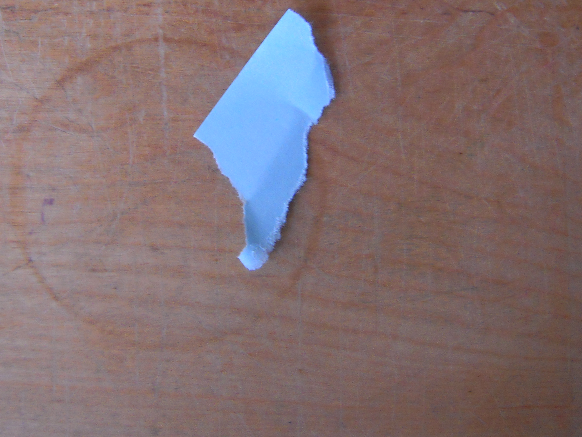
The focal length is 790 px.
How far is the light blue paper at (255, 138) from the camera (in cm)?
20.9
